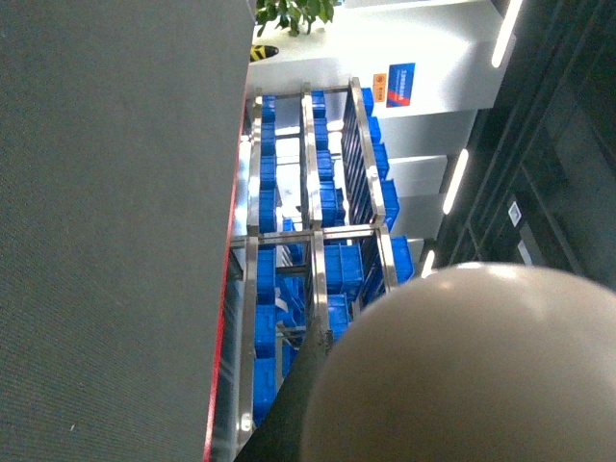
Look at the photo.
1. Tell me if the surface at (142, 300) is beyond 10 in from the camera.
yes
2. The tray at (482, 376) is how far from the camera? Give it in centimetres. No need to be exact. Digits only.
7
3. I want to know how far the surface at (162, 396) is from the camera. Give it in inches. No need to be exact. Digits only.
16
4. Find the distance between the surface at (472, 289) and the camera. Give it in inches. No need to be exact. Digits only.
3
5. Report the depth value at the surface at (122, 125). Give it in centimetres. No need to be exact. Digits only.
37
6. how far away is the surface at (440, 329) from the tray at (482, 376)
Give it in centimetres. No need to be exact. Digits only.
1
